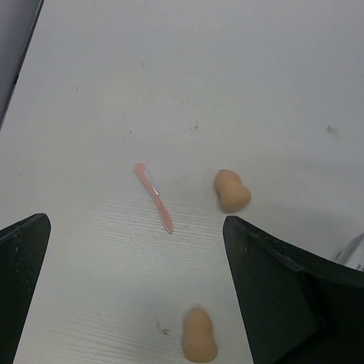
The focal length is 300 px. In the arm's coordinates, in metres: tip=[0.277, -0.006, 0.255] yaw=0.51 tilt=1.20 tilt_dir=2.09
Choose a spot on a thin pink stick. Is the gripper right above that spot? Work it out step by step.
Thin pink stick: at (154, 197)
Spot straight below the gripper: (148, 259)
Offset right in the image ~ 0.008 m
Offset up in the image ~ 0.080 m
Image right, in the arm's axes = (cos(yaw), sin(yaw)) = (cos(0.51), sin(0.51)) = (0.873, 0.488)
Image up, in the arm's axes = (-sin(yaw), cos(yaw)) = (-0.488, 0.873)
Move = offset right * image right + offset up * image up = 0.008 * (0.873, 0.488) + 0.080 * (-0.488, 0.873) = (-0.032, 0.074) m
Target = tip + move = (0.277, -0.006) + (-0.032, 0.074) = (0.245, 0.068) m
Distance to move = sqrt((-0.032)**2 + 0.074**2) = 0.081 m
Lined up (within 0.02 m)? 0.081 >= 0.02, so no
